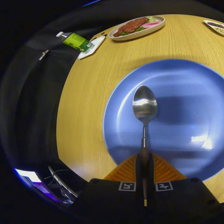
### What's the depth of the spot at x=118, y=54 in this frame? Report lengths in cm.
23.1 centimetres from the camera.

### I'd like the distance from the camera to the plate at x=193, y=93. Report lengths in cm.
10.3 centimetres from the camera.

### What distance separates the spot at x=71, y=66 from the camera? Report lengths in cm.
Around 71.9 centimetres.

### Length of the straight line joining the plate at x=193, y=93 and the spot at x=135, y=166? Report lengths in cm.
It comes to 13.2 centimetres.

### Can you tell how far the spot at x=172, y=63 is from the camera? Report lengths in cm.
Close to 11.4 centimetres.

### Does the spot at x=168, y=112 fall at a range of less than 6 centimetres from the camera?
nope

